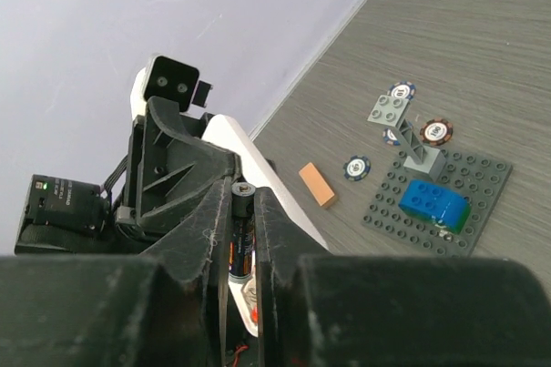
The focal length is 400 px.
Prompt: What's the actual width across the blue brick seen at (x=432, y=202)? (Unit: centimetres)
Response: 4.0 centimetres or so.

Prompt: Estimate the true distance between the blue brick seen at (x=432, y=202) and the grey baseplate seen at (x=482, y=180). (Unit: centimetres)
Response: roughly 7.2 centimetres

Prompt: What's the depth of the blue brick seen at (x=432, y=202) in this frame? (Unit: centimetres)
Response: Looks like 41.0 centimetres.

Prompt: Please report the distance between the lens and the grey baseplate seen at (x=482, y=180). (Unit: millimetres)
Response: I'd estimate 431 millimetres.

